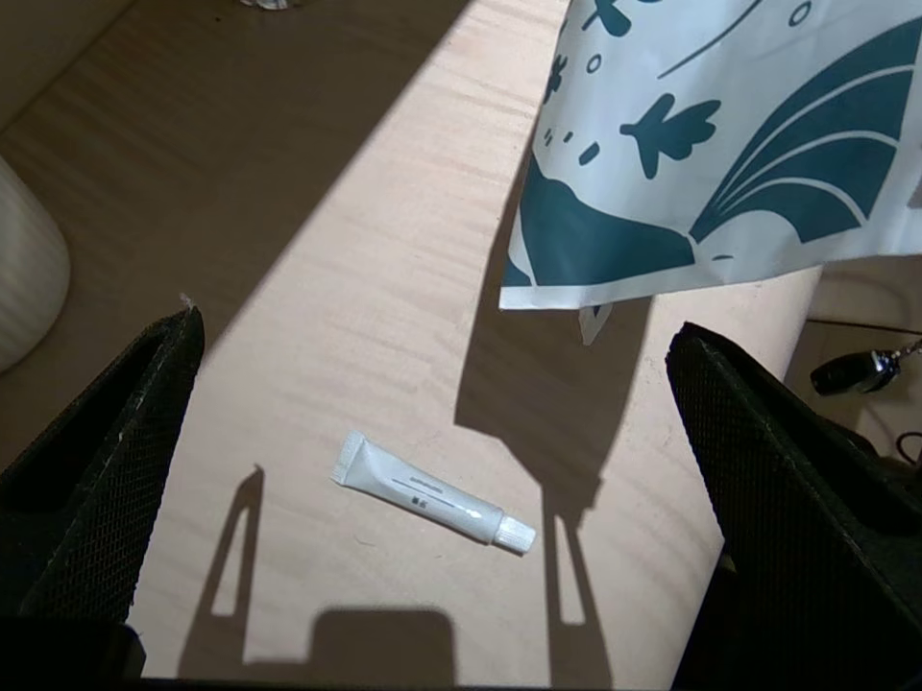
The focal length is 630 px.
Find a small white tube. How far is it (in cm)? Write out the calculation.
Location: (433, 494)
Edge pixels: (339, 453), (525, 552)
Size in pixels = sqrt((525 - 339)^2 + (552 - 453)^2) = 211 px
True size ≈ 7.3 cm
Distance from the camera = focal length * true size / size in pixels = 630 * 7.3 / 211 = 21.8 cm
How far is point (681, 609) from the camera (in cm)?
21.7
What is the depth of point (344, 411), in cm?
23.6
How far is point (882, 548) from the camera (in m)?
0.072
